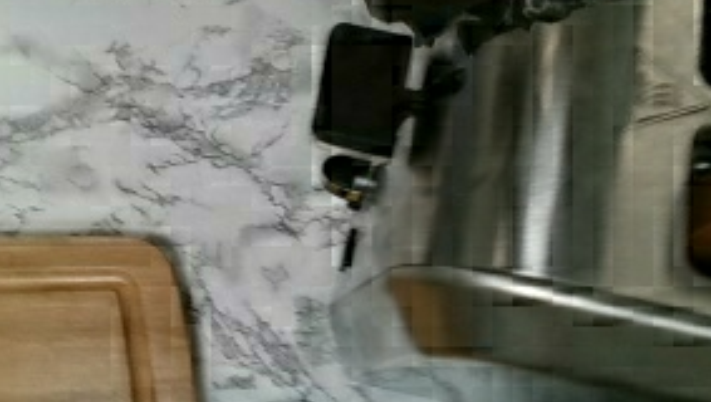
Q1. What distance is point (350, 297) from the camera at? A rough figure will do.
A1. The distance between the lens and point (350, 297) is 280 mm.

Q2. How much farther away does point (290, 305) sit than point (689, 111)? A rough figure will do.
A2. Relative to point (689, 111), point (290, 305) is further back by 165 mm.

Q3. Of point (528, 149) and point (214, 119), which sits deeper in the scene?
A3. Given point (528, 149) and point (214, 119), the farther one from the lens is point (214, 119).

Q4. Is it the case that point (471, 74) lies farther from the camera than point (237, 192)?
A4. No.

